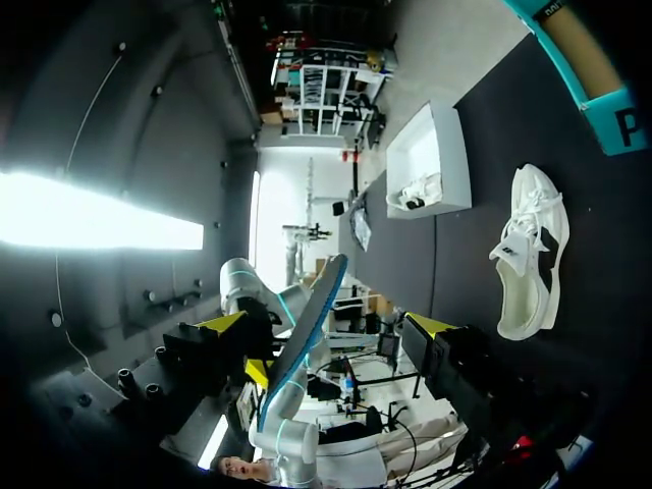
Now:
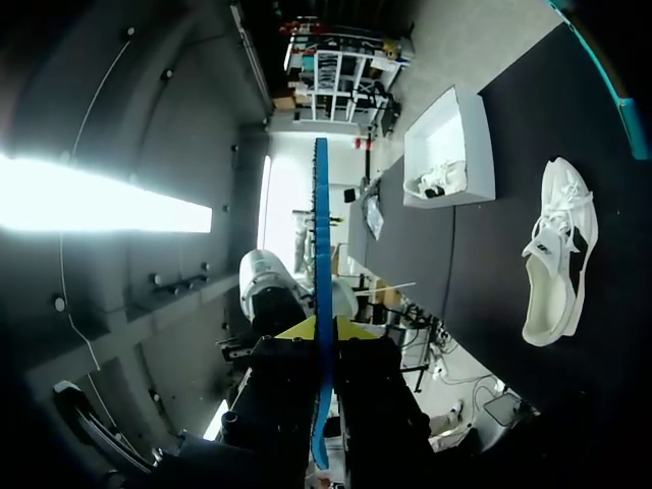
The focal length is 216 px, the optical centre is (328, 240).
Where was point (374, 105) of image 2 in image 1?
[359, 117]
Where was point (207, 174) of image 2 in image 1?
[197, 191]
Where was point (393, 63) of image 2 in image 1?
[377, 75]
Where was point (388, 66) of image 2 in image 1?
[372, 78]
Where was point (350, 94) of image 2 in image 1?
[336, 107]
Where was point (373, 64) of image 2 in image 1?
[357, 77]
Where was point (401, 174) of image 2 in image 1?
[384, 188]
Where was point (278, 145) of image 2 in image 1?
[266, 160]
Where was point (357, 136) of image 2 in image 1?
[344, 148]
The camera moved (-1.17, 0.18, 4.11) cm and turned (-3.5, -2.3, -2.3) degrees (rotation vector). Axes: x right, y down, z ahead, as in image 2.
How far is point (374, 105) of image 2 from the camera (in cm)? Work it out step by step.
Same point in image 1: (359, 117)
Lens distortion: too large to triangulate
Depth ≈ 316.6 cm
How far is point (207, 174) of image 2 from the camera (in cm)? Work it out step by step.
Same point in image 1: (197, 191)
Lens distortion: too large to triangulate
Depth ≈ 340.3 cm
